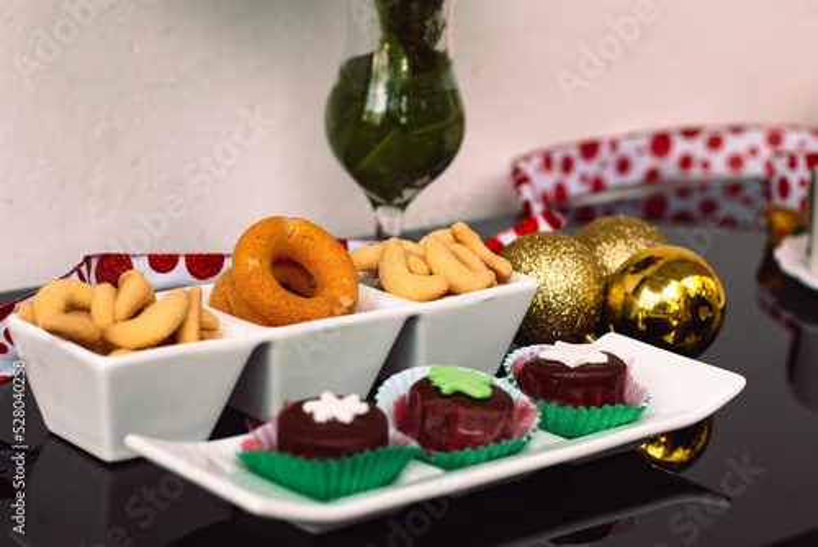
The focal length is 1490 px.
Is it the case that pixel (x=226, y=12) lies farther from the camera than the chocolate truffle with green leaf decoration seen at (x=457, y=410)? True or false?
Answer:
True
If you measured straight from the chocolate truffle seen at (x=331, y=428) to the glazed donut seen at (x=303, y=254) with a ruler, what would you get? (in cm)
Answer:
Approx. 13.6 centimeters
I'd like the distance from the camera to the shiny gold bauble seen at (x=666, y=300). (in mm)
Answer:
Approx. 795 millimeters
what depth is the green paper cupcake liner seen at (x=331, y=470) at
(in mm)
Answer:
Approx. 575 millimeters
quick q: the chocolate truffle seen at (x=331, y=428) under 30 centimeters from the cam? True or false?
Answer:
False
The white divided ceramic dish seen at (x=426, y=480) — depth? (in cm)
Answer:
Approx. 59.9 centimeters
